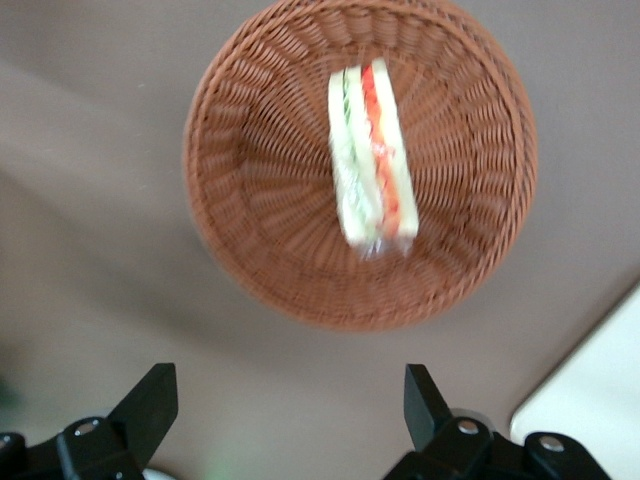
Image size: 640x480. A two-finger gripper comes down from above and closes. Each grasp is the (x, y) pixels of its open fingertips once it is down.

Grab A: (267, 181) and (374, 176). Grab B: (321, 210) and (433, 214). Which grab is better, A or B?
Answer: B

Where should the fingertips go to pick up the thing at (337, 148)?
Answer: [[325, 217], [431, 181]]

